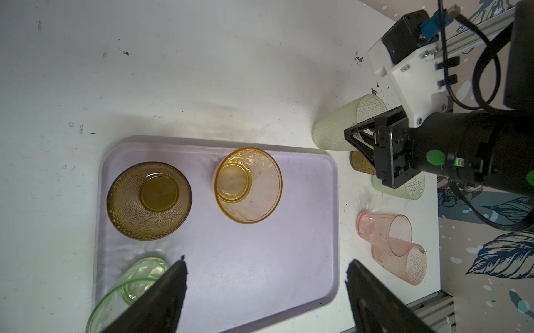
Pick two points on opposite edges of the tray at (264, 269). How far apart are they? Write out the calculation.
Actual size: about 39.0 cm
Edges: (96, 230), (337, 244)
Size in pixels = sqrt((337 - 96)^2 + (244 - 230)^2) = 241 px
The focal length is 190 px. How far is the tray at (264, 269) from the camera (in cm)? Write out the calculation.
Depth = focal length * actual size / size in pixels = 190 * 39.0 / 241 = 30.7 cm
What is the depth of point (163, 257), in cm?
25.7
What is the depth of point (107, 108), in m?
0.241
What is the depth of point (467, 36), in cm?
55.5
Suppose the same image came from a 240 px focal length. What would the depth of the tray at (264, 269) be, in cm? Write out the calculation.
Depth = focal length * actual size / size in pixels = 240 * 39.0 / 241 = 38.8 cm
